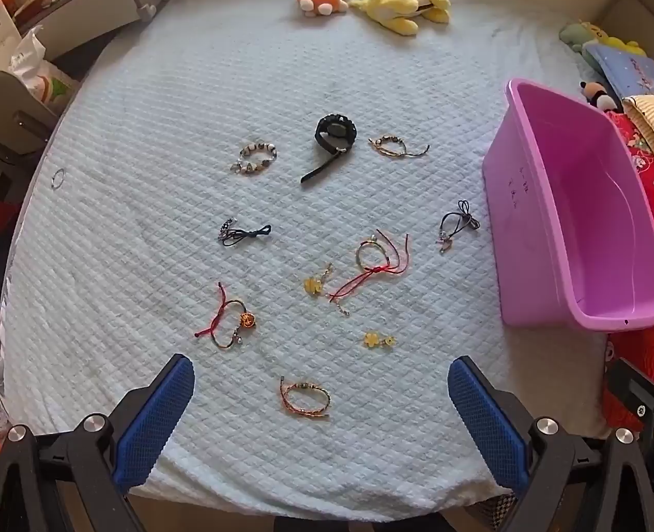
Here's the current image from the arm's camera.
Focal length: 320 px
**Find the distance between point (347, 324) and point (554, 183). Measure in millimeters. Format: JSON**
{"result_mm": 492}

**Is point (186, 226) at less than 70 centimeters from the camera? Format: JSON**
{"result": true}

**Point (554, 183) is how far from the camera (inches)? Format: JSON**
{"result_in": 19.5}

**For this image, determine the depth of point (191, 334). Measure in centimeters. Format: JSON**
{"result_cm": 41.8}

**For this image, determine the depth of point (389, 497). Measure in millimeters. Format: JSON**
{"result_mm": 346}

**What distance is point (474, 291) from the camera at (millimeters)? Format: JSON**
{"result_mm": 437}

